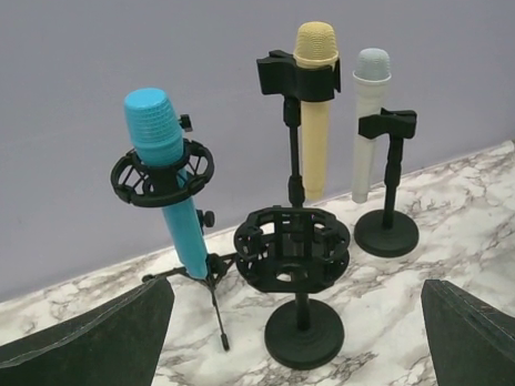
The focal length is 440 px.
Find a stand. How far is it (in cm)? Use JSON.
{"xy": [301, 258], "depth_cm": 41.9}
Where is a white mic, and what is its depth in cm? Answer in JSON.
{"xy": [373, 73], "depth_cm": 55.7}
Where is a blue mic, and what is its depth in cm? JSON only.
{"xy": [151, 118], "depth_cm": 36.8}
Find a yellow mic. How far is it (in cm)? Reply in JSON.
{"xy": [316, 43], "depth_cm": 46.9}
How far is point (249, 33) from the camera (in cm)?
58.8
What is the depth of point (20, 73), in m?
0.503
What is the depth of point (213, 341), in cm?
60.3
